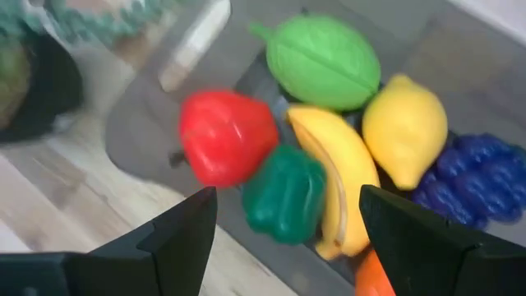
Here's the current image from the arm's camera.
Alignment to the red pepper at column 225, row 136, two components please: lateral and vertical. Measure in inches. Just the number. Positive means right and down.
(-1.2, -0.5)
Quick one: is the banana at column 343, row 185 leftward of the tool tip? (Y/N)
N
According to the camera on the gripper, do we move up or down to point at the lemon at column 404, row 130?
up
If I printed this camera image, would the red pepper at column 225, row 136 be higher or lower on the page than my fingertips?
higher
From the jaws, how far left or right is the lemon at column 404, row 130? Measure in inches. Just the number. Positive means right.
2.5
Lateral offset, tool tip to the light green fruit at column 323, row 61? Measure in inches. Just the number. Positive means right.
0.8
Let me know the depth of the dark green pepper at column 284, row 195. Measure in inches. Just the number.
5.4
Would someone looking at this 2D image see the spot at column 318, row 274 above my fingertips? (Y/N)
N
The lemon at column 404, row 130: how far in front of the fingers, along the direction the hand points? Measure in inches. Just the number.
1.5
